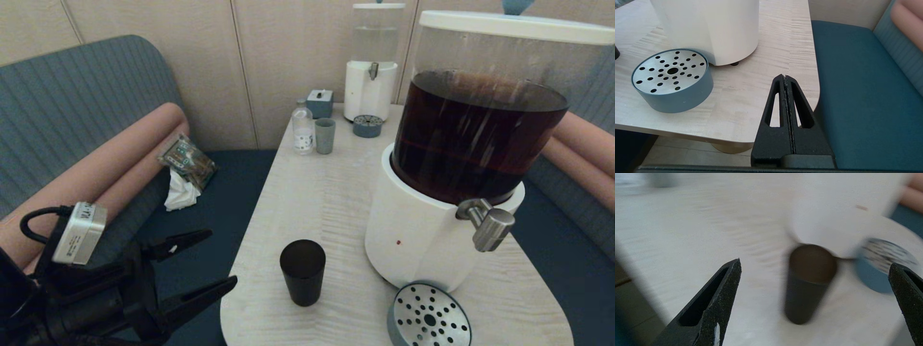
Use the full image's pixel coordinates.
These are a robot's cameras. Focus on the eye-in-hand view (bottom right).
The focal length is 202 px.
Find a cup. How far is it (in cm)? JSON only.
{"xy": [806, 284], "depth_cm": 25.6}
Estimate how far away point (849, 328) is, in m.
0.35
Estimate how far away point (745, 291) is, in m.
0.38
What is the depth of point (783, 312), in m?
0.34
